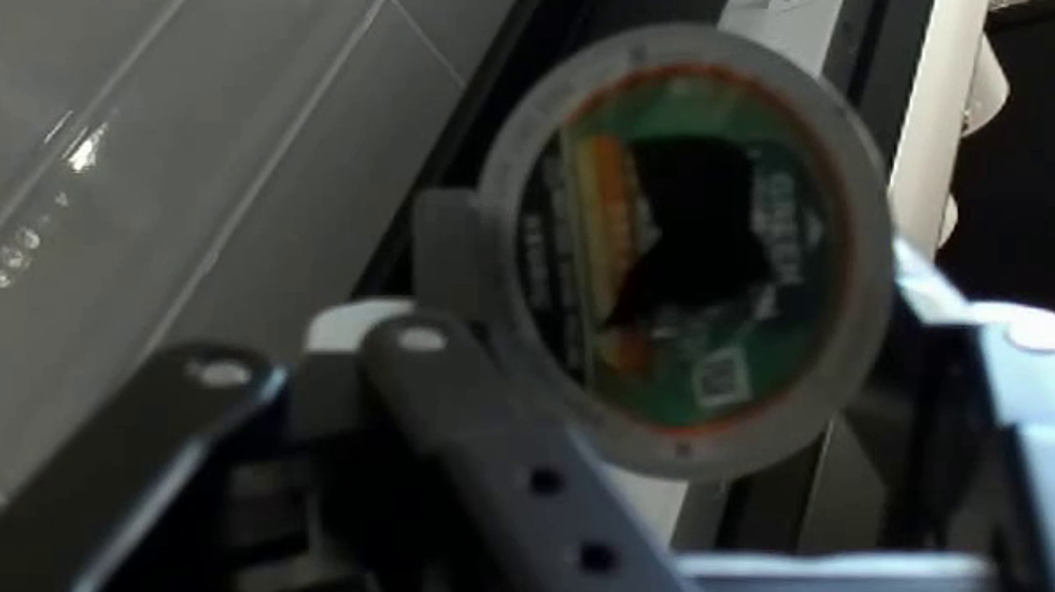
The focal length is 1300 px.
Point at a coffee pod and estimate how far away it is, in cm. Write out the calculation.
Position in the image: (698, 400)
Opposite edges: (519, 103), (855, 390)
Span in the image = sqrt((855 - 519)**2 + (390 - 103)**2) = 442 px
Real span ~ 4.8 cm
Depth = focal length * real span / span in the image = 1300 * 4.8 / 442 = 14.1 cm
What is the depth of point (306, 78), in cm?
71.8
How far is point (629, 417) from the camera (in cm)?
14.4
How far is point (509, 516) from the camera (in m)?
0.091
